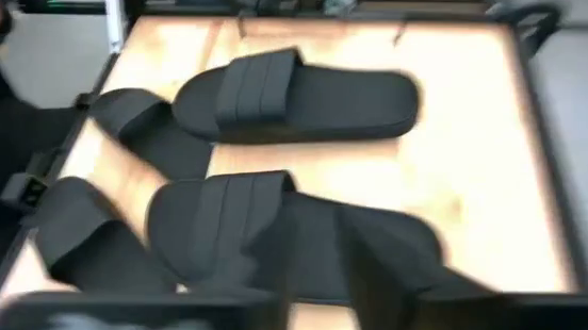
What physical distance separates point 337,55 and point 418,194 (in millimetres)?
302

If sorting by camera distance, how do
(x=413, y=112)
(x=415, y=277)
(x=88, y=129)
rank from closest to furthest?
(x=415, y=277) < (x=413, y=112) < (x=88, y=129)

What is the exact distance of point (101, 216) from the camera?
0.442 m

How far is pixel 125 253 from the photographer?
44.6 cm

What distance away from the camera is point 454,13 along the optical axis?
0.659 meters

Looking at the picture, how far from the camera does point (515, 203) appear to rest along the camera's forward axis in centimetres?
47.4

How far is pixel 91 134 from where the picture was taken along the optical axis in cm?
58.7

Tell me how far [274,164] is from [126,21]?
492mm

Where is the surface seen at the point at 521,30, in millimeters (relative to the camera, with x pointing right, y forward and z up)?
(415, 630, 246)

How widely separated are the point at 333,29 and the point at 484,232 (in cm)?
45.1

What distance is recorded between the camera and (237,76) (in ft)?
1.261

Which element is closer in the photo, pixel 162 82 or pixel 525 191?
pixel 525 191

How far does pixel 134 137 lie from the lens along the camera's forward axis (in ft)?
1.752

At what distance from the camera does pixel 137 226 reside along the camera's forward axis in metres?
0.496

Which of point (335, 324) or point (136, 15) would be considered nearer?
point (335, 324)

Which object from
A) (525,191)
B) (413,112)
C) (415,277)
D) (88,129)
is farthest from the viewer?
(88,129)

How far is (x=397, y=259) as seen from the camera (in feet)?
0.230

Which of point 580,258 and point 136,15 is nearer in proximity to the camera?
point 580,258

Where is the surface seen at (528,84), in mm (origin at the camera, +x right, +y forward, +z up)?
(388, 572, 133)

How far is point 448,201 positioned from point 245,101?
1.034ft

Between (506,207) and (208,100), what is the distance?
1.367 ft

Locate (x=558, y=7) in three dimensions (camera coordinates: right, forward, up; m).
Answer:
(0.478, 0.624, 0.284)

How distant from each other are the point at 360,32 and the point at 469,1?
0.751 feet
